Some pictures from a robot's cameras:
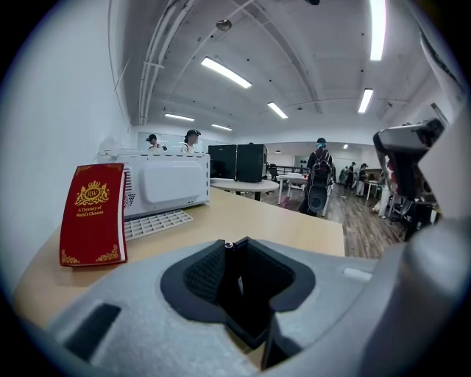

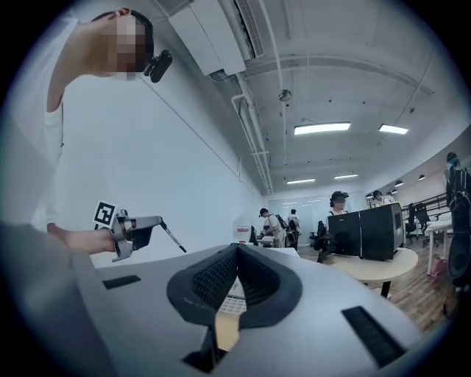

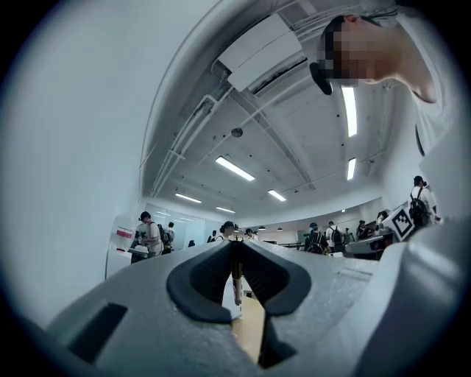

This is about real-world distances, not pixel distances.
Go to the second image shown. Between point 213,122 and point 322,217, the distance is 574.9 cm.
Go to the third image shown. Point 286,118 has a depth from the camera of 207.7 cm.
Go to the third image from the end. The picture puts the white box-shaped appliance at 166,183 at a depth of 38.1 cm.
